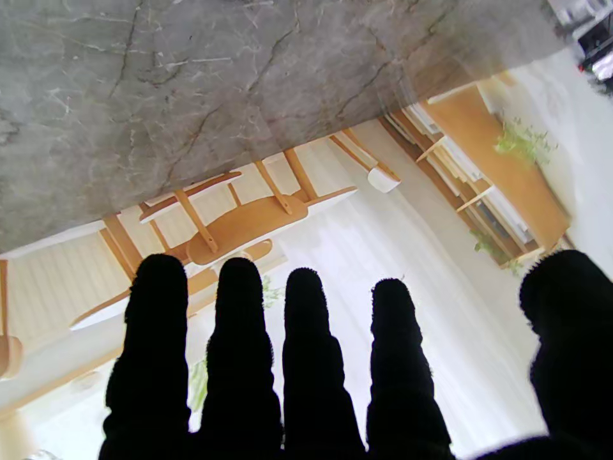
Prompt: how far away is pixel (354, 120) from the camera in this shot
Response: approx. 59.0cm

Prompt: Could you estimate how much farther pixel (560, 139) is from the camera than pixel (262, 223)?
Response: approx. 21.6cm

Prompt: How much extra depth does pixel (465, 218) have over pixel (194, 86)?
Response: approx. 23.3cm

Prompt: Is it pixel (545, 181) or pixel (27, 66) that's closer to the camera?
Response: pixel (27, 66)

